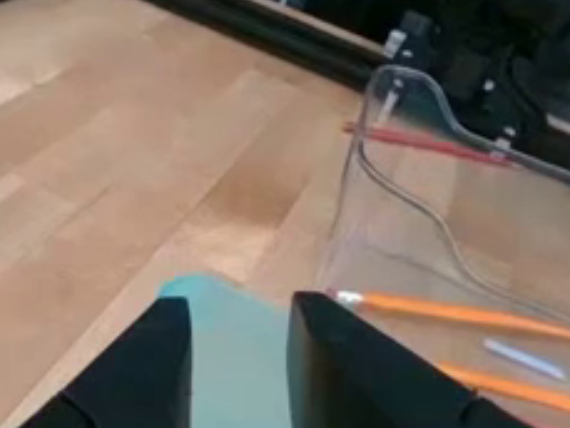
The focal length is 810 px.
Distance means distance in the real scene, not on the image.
The distance separating the point at (533,284) and the point at (367,307) is roughly 147 mm.
Taking the point at (140,242) as the reference, the point at (332,11) is farther away by 647 mm.
Between the point at (476,108) and the point at (367,307), the object deeper in the scene is the point at (476,108).
The point at (523,123) and the point at (26,155) sit about 443 mm from each other.
